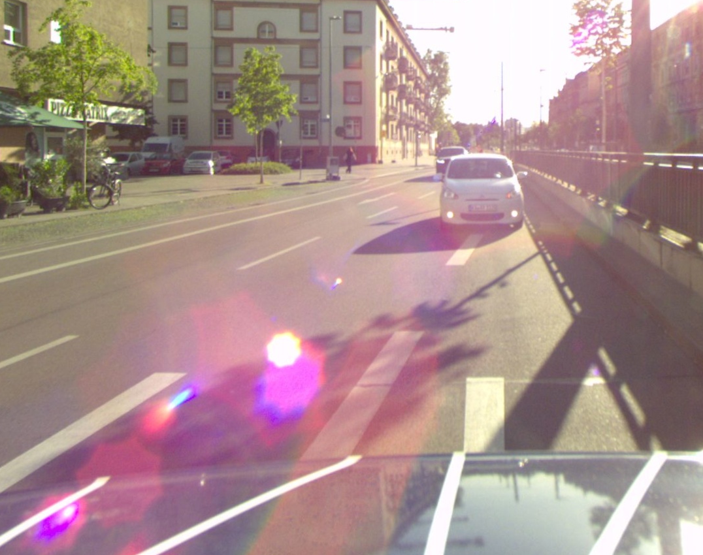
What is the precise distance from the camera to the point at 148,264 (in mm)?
10553

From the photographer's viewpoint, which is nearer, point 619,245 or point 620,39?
point 619,245

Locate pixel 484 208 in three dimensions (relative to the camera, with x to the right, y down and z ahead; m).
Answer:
(2.70, -1.35, 11.62)

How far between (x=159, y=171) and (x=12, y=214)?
21166mm

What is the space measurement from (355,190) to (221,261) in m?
16.5

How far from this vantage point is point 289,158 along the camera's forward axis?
47.6 m

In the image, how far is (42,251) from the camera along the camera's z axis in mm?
12993

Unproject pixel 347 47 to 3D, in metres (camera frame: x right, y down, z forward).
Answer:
(-0.30, -20.40, 51.19)

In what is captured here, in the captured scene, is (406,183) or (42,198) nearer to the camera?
(42,198)

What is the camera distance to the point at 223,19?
169ft

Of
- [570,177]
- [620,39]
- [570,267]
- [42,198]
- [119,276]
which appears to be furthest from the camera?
[42,198]

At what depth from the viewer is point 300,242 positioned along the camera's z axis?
11986 millimetres

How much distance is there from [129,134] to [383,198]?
34.0 metres

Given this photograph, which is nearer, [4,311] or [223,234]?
[4,311]

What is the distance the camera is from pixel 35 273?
1042cm

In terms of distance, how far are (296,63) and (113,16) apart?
83.3 feet

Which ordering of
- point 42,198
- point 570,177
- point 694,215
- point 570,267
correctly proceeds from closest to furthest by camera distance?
1. point 694,215
2. point 570,267
3. point 570,177
4. point 42,198

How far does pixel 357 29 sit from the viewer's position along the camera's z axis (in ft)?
167

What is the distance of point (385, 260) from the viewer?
9458 mm

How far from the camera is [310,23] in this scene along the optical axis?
5109 cm

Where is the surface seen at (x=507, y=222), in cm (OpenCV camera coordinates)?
(317, -106, 1164)

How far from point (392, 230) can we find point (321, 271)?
3.93m

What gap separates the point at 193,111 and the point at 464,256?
48.6 m
